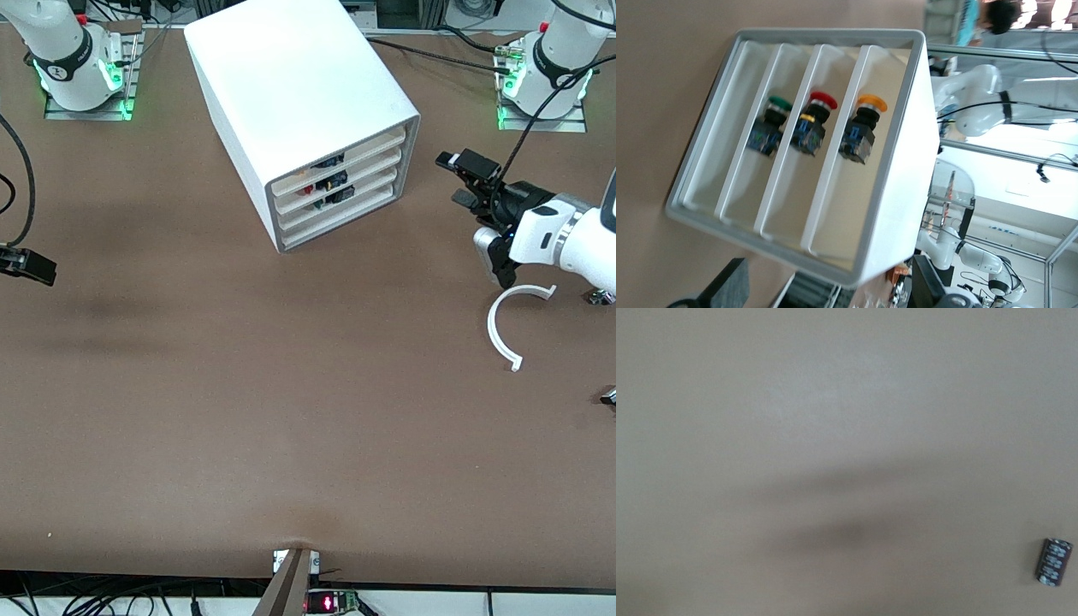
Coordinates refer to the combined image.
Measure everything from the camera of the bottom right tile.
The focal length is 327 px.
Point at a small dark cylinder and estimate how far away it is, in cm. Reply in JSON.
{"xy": [1053, 561], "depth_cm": 43.8}
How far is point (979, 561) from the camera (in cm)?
46.5
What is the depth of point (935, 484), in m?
0.441
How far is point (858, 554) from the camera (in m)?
0.470
